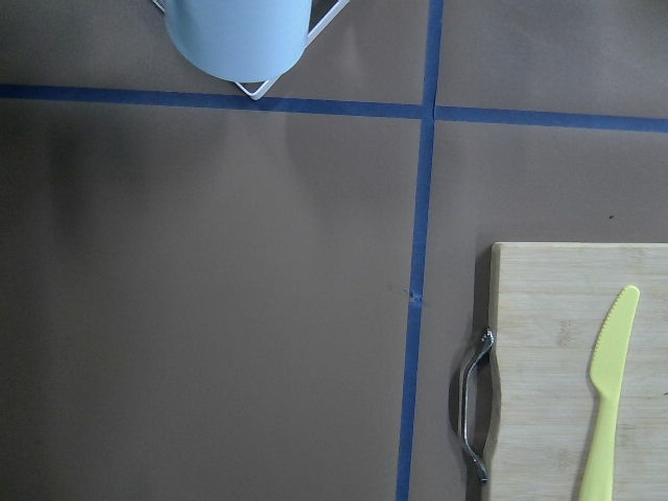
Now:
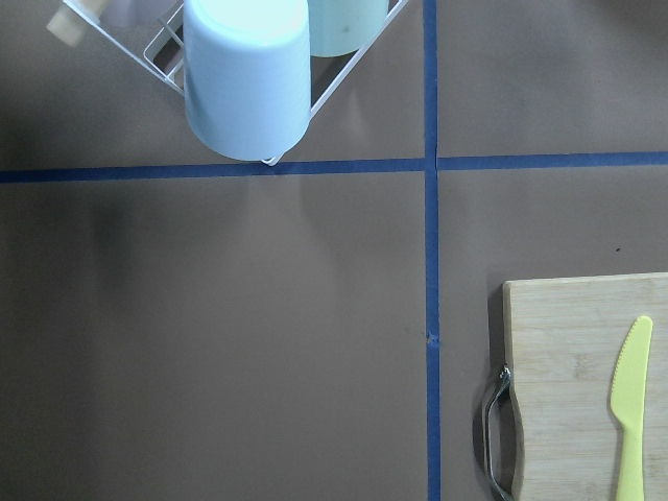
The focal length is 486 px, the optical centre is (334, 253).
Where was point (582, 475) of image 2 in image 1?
[556, 441]
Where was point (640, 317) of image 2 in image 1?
[627, 287]
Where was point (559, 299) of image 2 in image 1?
[550, 263]
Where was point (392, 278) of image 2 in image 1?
[379, 231]
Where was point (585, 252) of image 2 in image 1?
[578, 216]
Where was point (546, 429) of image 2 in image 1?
[524, 394]
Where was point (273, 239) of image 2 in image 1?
[254, 181]
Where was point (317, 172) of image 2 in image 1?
[306, 111]
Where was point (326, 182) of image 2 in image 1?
[314, 122]
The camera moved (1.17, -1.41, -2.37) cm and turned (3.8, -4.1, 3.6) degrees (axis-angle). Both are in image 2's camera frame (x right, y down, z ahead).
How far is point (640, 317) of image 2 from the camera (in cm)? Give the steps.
In image 1: (627, 287)
Lens distortion: small
Without the rotation = (627, 287) rotated by (-3.8, 4.1, -3.6) degrees = (681, 301)
Parallax in x = 681 - 640 = 41 px
Pixels from centre = 681 - 334 = 347 px
Depth = (focal length * move right - pixels from centre * move ahead) / parallax = (486 * 1.17 - 347 * (-2.37)) / 41 = (568.62 - (-822.39)) / 41 = 1391.01 / 41 = 33.9 cm
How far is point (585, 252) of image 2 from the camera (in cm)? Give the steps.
In image 1: (578, 216)
Lens distortion: small
Without the rotation = (578, 216) rotated by (-3.8, 4.1, -3.6) degrees = (620, 231)
Parallax in x = 620 - 585 = 35 px
Pixels from centre = 620 - 334 = 286 px
Depth = (focal length * move right - pixels from centre * move ahead) / parallax = (486 * 1.17 - 286 * (-2.37)) / 35 = (568.62 - (-677.82)) / 35 = 1246.44 / 35 = 35.6 cm
